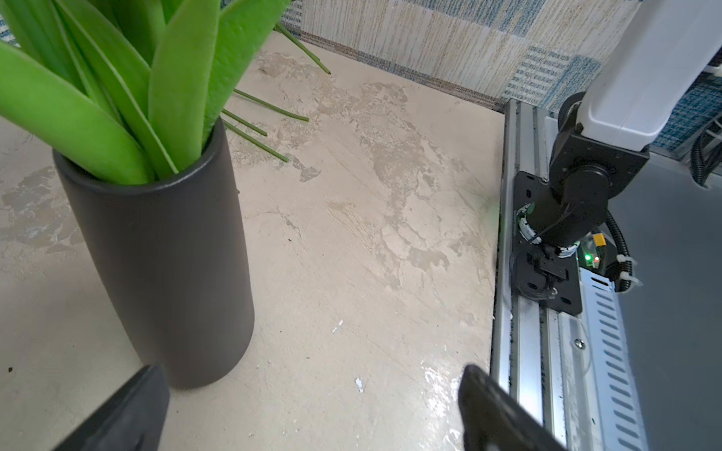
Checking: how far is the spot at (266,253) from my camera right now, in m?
0.354 m

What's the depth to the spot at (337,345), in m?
0.320 m

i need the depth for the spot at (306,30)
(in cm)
68.5 cm

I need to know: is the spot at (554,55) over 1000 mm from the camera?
no

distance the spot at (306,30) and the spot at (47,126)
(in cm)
71.1 cm

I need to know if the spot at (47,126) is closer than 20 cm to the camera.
yes

